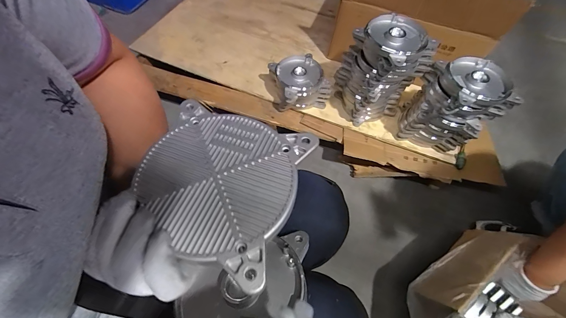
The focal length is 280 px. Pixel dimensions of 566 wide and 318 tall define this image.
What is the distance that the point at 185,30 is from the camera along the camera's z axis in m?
0.970

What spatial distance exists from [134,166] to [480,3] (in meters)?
0.801

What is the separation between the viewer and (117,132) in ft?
0.892

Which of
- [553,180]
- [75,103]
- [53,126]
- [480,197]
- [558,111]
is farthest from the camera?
[558,111]

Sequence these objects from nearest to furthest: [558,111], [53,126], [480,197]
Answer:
[53,126], [480,197], [558,111]

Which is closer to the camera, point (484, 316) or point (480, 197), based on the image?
point (484, 316)

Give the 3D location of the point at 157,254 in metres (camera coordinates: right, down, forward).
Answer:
(-0.088, 0.067, 0.193)

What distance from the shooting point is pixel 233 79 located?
2.928 feet

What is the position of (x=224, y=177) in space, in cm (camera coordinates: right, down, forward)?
(-5.0, 1.6, 23.8)

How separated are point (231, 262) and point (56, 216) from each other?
0.382ft

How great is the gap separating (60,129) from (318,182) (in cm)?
31.5

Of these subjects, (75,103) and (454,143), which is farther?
(454,143)

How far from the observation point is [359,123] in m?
0.803

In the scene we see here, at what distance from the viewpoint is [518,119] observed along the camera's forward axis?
43.03 inches

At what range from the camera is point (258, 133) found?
26.1cm

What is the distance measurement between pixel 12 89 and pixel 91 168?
0.067m

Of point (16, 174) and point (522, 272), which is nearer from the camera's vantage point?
point (16, 174)

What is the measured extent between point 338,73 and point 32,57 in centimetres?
69.2

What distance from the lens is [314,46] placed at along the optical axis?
3.175 feet

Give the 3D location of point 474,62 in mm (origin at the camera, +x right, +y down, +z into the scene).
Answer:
(442, -223, 637)

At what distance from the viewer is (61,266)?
0.177 meters

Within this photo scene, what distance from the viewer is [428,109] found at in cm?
66.1

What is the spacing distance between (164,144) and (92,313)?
0.510ft
